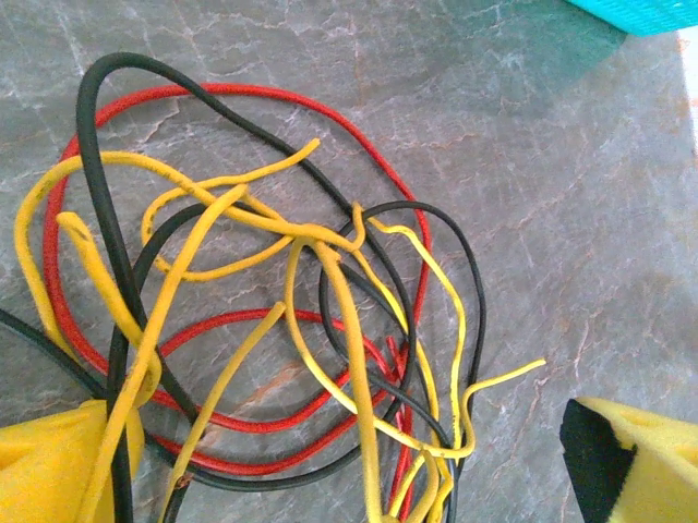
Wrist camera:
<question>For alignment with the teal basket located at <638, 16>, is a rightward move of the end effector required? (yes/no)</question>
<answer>Yes.</answer>
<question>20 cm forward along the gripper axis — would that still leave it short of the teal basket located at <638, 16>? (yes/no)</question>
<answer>Yes.</answer>
